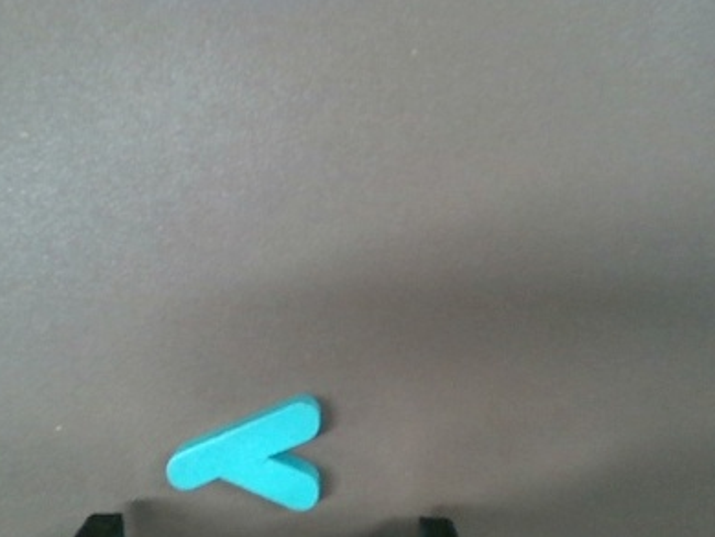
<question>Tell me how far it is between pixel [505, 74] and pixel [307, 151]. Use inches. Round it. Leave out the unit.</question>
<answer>2</answer>
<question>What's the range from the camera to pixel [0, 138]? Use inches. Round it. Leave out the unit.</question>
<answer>6</answer>
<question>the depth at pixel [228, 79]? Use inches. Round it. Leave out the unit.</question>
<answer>6</answer>
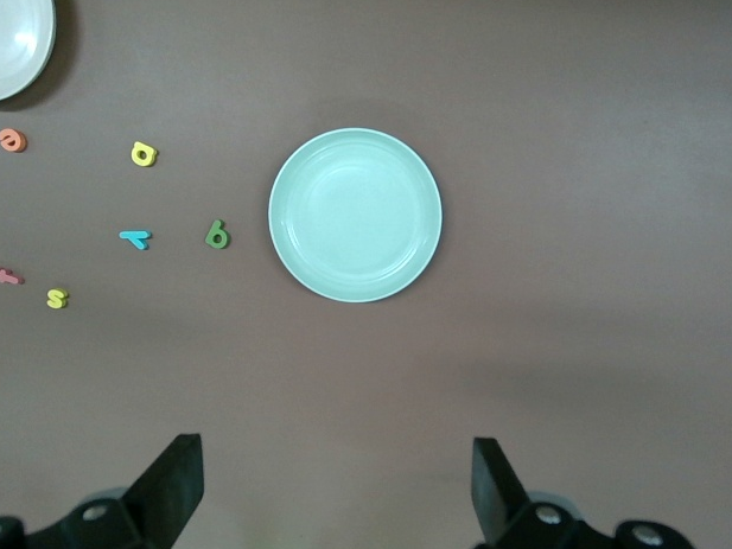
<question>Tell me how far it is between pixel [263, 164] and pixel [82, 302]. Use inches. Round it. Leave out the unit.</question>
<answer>12</answer>
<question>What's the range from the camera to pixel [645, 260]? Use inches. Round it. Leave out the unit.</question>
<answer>21</answer>
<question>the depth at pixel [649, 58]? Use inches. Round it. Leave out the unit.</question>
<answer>20</answer>
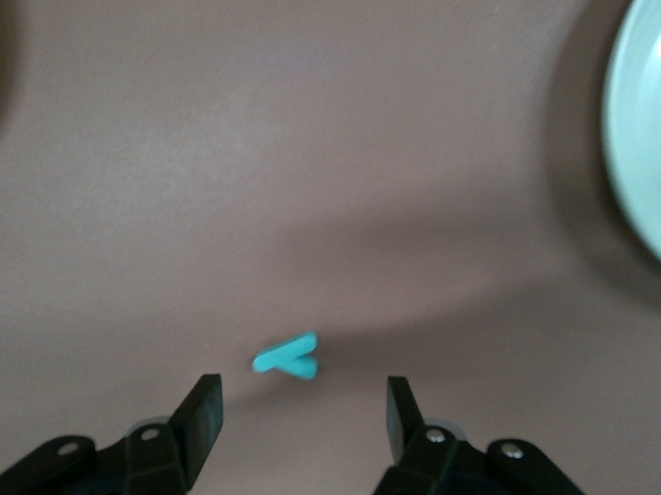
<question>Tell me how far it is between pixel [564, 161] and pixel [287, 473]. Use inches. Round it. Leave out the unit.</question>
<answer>9</answer>
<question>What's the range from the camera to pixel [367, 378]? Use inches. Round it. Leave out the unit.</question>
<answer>9</answer>
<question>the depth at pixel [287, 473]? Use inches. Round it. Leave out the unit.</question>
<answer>9</answer>
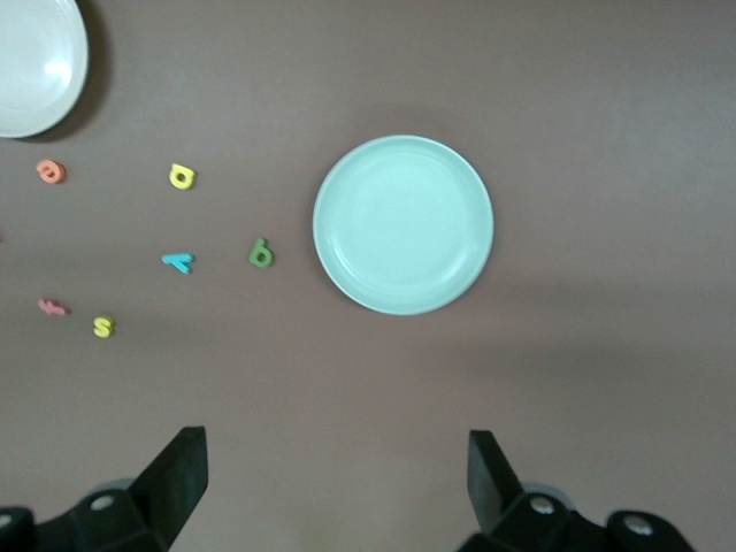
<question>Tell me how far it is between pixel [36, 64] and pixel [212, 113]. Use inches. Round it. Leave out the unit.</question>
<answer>8</answer>
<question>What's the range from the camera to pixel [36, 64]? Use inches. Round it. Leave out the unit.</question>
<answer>19</answer>
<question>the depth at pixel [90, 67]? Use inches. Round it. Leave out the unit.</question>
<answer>20</answer>
